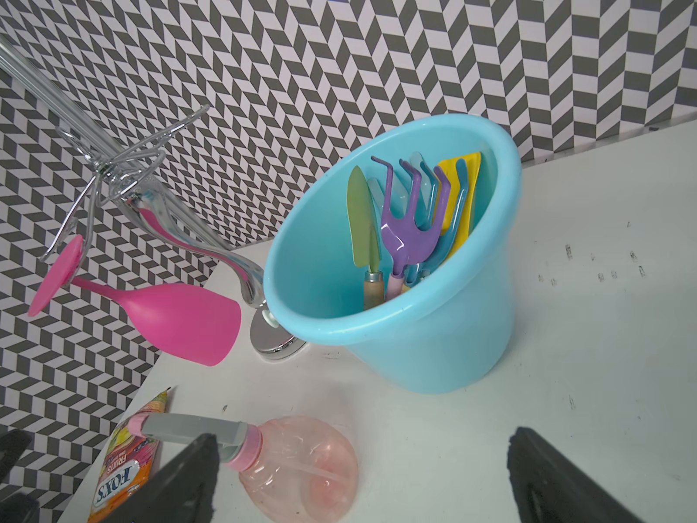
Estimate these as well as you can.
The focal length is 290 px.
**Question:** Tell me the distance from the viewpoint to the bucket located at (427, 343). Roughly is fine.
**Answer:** approximately 0.20 m

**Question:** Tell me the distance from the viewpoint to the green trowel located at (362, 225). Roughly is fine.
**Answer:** approximately 0.29 m

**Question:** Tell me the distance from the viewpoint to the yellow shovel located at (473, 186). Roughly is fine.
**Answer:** approximately 0.23 m

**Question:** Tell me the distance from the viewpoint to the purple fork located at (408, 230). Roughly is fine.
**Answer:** approximately 0.28 m

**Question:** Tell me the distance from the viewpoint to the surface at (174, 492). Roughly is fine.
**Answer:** approximately 0.07 m

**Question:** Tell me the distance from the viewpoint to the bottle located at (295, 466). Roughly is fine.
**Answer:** approximately 0.25 m

